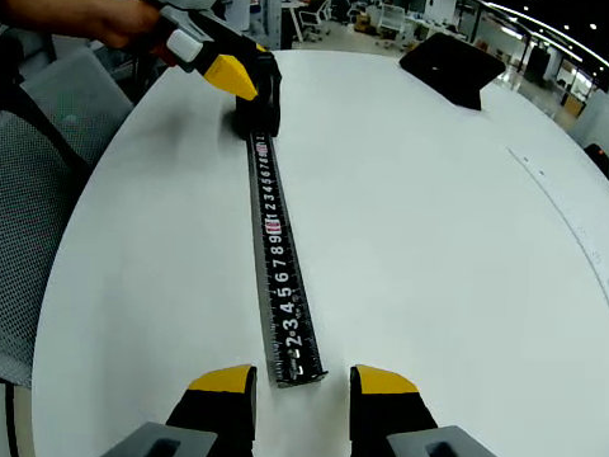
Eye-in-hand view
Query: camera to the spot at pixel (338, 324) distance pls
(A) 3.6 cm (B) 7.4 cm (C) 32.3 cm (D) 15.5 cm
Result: D
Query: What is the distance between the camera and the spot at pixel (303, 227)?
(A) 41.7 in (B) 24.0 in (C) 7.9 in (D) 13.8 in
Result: C
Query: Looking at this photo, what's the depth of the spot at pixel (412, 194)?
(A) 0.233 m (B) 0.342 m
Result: A
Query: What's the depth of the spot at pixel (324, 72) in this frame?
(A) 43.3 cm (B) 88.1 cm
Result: A
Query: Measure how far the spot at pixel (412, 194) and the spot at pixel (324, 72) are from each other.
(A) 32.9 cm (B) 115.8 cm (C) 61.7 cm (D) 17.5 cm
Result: A
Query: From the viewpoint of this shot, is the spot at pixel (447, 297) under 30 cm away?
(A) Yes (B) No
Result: A
